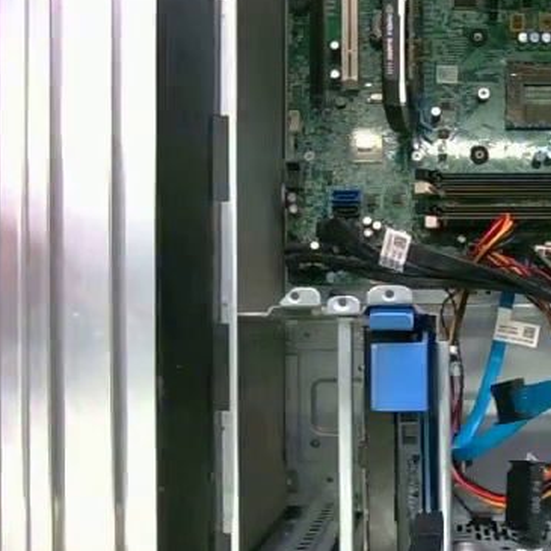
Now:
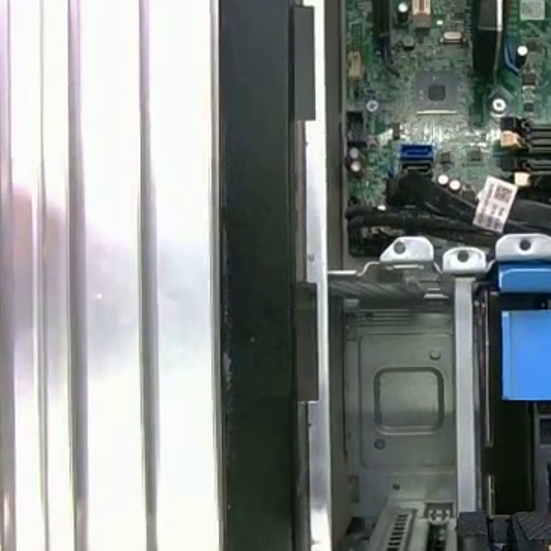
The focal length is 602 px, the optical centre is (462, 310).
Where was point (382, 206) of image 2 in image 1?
[315, 242]
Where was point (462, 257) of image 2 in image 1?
[342, 303]
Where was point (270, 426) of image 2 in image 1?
[191, 429]
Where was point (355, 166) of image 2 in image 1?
[293, 208]
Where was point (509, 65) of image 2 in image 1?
[423, 124]
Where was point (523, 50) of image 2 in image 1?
[436, 111]
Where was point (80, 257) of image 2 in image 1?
[59, 281]
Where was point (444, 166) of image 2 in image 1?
[370, 208]
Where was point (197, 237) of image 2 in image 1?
hidden
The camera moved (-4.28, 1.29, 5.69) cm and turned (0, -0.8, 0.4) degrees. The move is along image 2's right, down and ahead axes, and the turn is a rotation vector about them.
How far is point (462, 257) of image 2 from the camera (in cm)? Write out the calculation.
In image 1: (342, 303)
Lens distortion: small
With the camera's turn undone = (342, 303) rotated by (0, 0.8, -0.4) degrees = (351, 304)
Parallax in x = 351 − 462 = -111 px
Pixels from centre = 351 − 462 = -111 px
Depth = (focal length × move right − pixels from centre × move ahead) ÷ parallax = (602 × (-4.28) − (-111) × 5.69) ÷ (-111) = (-2576.56 − (-631.59)) ÷ (-111) = -1944.97 ÷ (-111) = 17.5 cm
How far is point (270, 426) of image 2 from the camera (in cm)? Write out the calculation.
In image 1: (191, 429)
Lens distortion: small
With the camera's turn undone = (191, 429) rotated by (0, 0.8, -0.4) degrees = (202, 430)
Parallax in x = 202 − 270 = -68 px
Pixels from centre = 202 − 462 = -260 px
Depth = (focal length × move right − pixels from centre × move ahead) ÷ parallax = (602 × (-4.28) − (-260) × 5.69) ÷ (-68) = (-2576.56 − (-1479.4)) ÷ (-68) = -1097.16 ÷ (-68) = 16.1 cm
